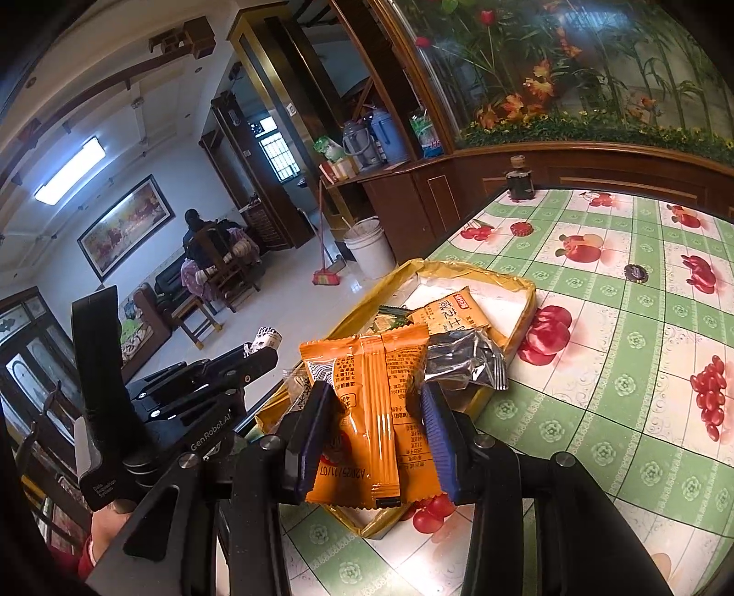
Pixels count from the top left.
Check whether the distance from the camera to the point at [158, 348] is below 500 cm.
yes
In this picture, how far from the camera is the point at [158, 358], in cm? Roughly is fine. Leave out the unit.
311
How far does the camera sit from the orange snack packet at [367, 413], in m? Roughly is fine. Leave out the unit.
0.11
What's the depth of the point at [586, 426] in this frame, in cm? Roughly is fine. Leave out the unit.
17
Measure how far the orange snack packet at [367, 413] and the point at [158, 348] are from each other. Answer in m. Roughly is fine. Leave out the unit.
4.72
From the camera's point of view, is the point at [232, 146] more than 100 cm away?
yes
